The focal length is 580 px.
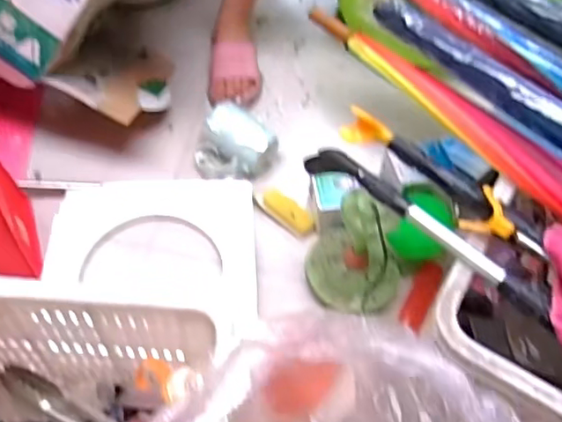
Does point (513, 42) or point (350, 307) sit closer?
point (513, 42)

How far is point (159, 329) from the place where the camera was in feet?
1.88

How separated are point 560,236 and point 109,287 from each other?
57.1 centimetres

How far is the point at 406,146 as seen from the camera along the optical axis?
24.74 inches

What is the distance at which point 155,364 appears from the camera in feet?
2.11

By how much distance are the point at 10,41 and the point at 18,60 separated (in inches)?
1.34

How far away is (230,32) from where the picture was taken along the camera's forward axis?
1.04 meters

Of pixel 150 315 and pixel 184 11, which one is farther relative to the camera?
pixel 184 11

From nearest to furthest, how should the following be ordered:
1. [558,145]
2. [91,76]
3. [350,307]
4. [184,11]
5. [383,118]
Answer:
[558,145] < [350,307] < [91,76] < [383,118] < [184,11]

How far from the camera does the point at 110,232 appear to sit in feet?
2.86

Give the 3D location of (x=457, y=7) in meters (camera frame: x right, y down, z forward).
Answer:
(0.214, -0.250, 0.722)

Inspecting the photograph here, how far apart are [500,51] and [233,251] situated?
0.44m

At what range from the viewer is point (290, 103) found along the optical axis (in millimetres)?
1063

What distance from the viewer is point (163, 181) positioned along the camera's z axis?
933 millimetres

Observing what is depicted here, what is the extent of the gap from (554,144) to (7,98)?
2.917 ft

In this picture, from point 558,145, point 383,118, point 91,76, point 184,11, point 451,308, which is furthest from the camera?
point 184,11

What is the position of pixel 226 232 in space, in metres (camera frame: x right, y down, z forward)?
(-0.083, 0.031, 0.873)

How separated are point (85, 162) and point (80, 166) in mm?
12

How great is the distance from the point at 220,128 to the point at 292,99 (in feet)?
0.64

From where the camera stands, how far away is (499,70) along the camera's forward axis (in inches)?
26.93

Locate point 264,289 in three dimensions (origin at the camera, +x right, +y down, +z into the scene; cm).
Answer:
(-2.7, 11.6, 87.5)

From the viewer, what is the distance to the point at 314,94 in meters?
1.10

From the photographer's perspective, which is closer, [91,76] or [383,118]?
[91,76]
